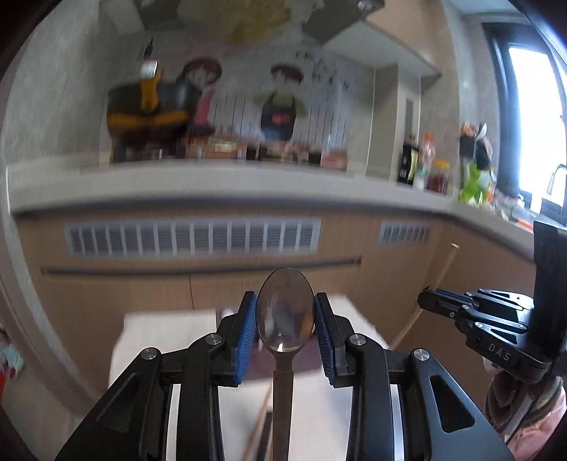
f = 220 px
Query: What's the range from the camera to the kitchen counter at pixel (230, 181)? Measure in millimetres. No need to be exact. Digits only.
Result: 370
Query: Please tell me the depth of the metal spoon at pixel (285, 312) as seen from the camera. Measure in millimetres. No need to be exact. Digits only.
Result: 117
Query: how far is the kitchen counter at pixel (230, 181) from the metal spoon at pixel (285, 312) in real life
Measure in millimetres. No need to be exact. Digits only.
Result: 307
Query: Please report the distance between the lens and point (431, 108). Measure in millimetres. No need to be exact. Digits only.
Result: 810
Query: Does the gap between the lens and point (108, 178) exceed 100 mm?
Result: Yes.
